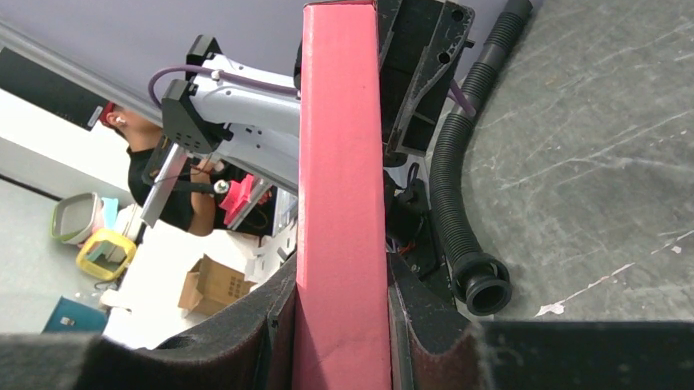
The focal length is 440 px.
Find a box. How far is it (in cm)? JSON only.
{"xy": [217, 286], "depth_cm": 276.8}
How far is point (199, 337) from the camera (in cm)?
7.3
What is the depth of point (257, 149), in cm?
55.6
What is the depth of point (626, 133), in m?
0.490
